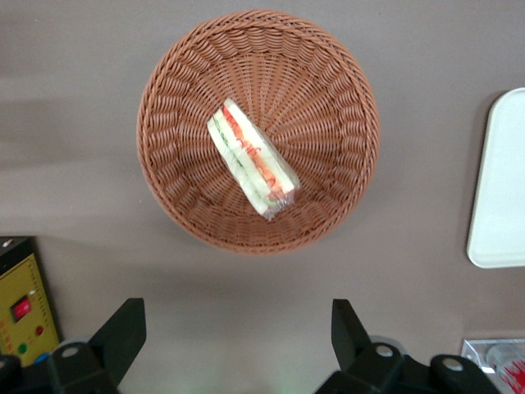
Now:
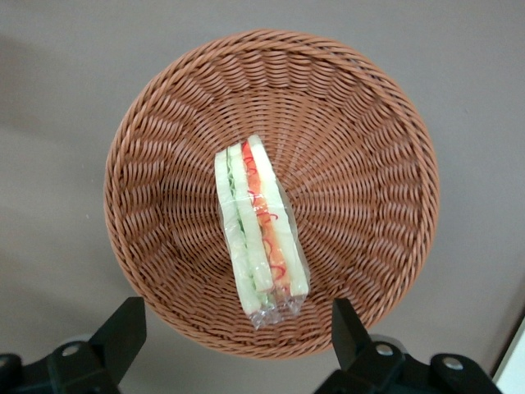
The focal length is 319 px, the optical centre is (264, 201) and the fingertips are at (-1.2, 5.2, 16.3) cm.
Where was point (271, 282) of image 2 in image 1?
[268, 189]
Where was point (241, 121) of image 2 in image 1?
[215, 92]
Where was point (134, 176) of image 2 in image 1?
[160, 159]
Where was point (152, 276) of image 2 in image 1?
[199, 221]
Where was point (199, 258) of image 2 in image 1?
[226, 200]
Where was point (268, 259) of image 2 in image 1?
[263, 177]
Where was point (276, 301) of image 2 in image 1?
[275, 200]
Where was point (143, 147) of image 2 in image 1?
[157, 137]
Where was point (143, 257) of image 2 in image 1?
[187, 211]
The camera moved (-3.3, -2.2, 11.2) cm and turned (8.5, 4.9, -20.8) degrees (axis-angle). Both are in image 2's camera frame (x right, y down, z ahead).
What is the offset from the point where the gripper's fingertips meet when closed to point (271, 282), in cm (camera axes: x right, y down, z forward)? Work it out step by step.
In image 1: (268, 189)
Lens distortion: small
Without the rotation = (268, 189) rotated by (-8.5, -4.9, 20.8) degrees = (237, 233)
Parallax in y = 233 − 282 = -49 px
Pixels from centre = 233 − 201 = 32 px
Depth = (focal length × move down − pixels from centre × move ahead) / parallax = (319 × (-2.2) − 32 × 11.2) / (-49) = (-701.8 − 358.4) / (-49) = -1060.2 / (-49) = 21.6 cm
Right of the camera = (x − centre x) × depth / focal length = (271 − 264) × 21.6 / 319 = 0.5 cm
Down from the camera = (y − centre y) × depth / focal length = (282 − 201) × 21.6 / 319 = 5.5 cm
From the fingertips = (right, down, depth) − fingertips = (0.5, 5.5, 21.6) − (-1.2, 5.2, 16.3) = (1.7, 0.3, 5.3) cm
Between the fingers? no
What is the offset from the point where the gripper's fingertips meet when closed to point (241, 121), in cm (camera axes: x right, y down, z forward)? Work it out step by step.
In image 1: (215, 92)
Lens distortion: small
Without the rotation = (215, 92) rotated by (-8.5, -4.9, 20.8) degrees = (222, 126)
Parallax in x = 222 − 241 = -19 px
Pixels from centre = 222 − 264 = -42 px
Depth = (focal length × move right − pixels from centre × move ahead) / parallax = (319 × (-3.3) − (-42) × 11.2) / (-19) = (-1052.7 − (-470.4)) / (-19) = -582.3 / (-19) = 30.6 cm
Right of the camera = (x − centre x) × depth / focal length = (241 − 264) × 30.6 / 319 = -2.2 cm
Down from the camera = (y − centre y) × depth / focal length = (121 − 201) × 30.6 / 319 = -7.7 cm
From the fingertips = (right, down, depth) − fingertips = (-2.2, -7.7, 30.6) − (-1.2, 5.2, 16.3) = (-1.0, -12.9, 14.3) cm
Between the fingers? no
